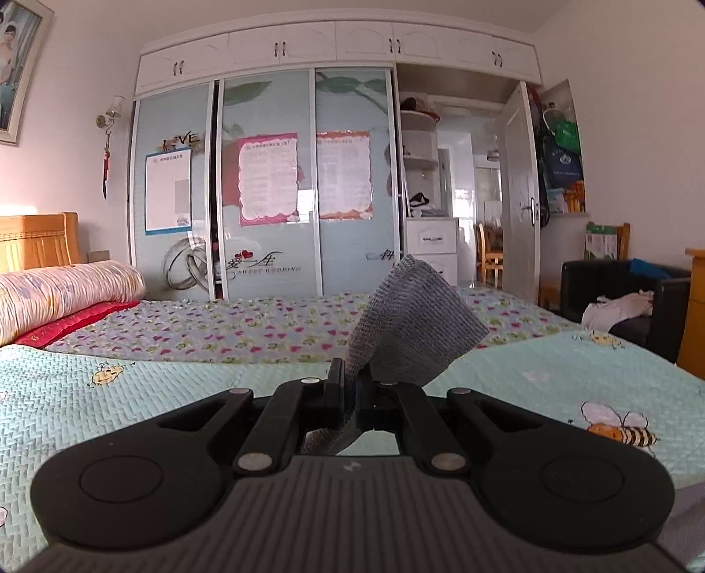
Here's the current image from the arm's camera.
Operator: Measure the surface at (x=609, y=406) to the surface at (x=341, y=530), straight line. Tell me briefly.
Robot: About 54.0cm apart.
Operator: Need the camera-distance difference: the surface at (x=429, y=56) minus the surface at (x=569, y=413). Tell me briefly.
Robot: 168.2cm.
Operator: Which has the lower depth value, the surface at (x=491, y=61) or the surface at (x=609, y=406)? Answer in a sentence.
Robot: The surface at (x=609, y=406) is the nearer one.
